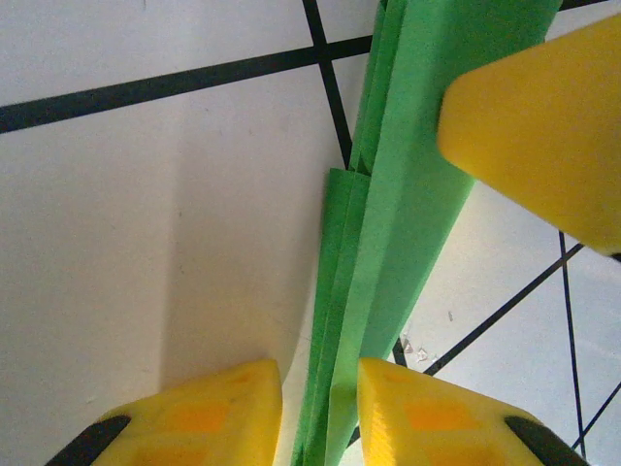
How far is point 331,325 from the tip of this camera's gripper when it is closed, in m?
0.01

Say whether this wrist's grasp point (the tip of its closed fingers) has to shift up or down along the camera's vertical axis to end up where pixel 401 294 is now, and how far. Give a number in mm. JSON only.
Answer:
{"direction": "up", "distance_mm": 19}

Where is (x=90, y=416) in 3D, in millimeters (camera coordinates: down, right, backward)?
(35, -42, -72)

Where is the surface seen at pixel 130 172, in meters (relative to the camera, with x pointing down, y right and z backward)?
(-0.012, -0.034, -0.072)

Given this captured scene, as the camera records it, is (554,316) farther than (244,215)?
Yes

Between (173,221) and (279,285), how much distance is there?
2.9 cm

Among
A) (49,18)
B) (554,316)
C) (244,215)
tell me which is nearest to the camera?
(49,18)

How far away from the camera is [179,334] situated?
80mm

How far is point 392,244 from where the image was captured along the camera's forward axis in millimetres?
92

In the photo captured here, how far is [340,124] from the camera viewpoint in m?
0.10

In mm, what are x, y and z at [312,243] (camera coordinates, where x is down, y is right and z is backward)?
(2, 1, -95)

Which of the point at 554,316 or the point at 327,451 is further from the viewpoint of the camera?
the point at 554,316

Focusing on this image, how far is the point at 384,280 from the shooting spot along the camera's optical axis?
0.306ft

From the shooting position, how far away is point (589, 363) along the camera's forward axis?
0.19 metres

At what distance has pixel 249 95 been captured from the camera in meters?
0.08

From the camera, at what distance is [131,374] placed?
76 millimetres

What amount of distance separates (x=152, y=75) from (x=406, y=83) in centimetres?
5.5

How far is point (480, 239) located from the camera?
132 mm

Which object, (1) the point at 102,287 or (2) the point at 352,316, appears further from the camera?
(2) the point at 352,316

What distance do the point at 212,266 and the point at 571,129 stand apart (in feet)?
0.22

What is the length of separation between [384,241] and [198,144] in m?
0.05

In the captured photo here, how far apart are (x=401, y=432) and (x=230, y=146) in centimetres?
6.3

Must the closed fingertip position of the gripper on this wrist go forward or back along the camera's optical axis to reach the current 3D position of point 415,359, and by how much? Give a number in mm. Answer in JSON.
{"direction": "forward", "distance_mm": 27}

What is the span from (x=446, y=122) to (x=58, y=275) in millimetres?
79

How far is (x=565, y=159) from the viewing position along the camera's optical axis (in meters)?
0.06

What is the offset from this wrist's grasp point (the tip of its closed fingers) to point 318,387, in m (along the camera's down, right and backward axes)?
(0.004, 0.001, -0.003)

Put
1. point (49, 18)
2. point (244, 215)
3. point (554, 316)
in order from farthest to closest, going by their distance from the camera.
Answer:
point (554, 316)
point (244, 215)
point (49, 18)
